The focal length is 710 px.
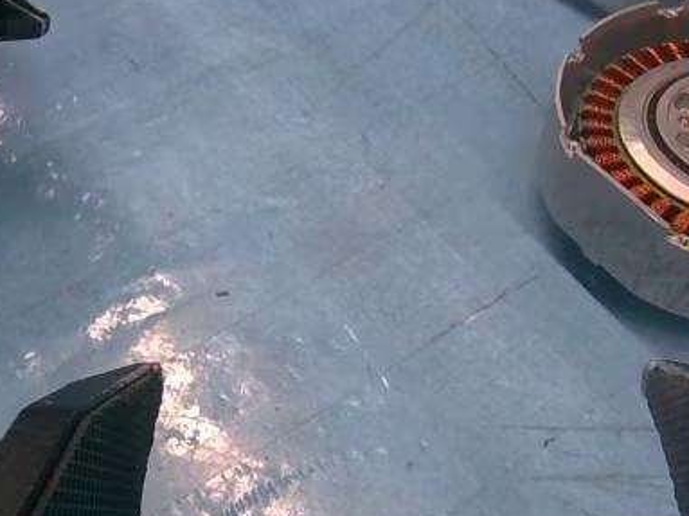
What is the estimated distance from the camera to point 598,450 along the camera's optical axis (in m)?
0.159

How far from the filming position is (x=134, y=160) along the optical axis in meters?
0.217

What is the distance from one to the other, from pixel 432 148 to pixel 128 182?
0.092m

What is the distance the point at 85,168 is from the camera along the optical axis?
0.215 metres

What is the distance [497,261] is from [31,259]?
0.418 feet

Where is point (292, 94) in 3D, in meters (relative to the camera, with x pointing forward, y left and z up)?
(0.234, 0.017, 0.053)

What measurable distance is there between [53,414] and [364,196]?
14.0 cm

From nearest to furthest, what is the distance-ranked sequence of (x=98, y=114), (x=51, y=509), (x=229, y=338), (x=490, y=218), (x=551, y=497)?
(x=51, y=509) < (x=551, y=497) < (x=229, y=338) < (x=490, y=218) < (x=98, y=114)

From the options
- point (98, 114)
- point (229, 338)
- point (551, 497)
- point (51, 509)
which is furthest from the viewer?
point (98, 114)

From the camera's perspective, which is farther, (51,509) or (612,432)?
(612,432)

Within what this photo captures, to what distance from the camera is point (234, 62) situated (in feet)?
0.801

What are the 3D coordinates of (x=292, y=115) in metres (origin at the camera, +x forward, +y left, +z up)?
(0.228, 0.016, 0.045)

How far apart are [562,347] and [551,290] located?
0.057 ft

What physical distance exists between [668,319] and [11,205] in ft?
0.601

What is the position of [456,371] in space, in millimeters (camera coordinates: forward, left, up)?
(172, -27, -28)

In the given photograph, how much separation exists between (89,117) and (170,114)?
0.026m

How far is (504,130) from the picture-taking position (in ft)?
0.734

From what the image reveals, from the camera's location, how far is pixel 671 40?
0.205 m

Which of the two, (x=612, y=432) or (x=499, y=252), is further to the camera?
(x=499, y=252)

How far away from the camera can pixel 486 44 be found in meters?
0.248

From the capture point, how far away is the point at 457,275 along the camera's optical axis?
0.189 metres

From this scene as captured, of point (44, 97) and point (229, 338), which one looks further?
point (44, 97)

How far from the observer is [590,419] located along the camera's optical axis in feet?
0.534
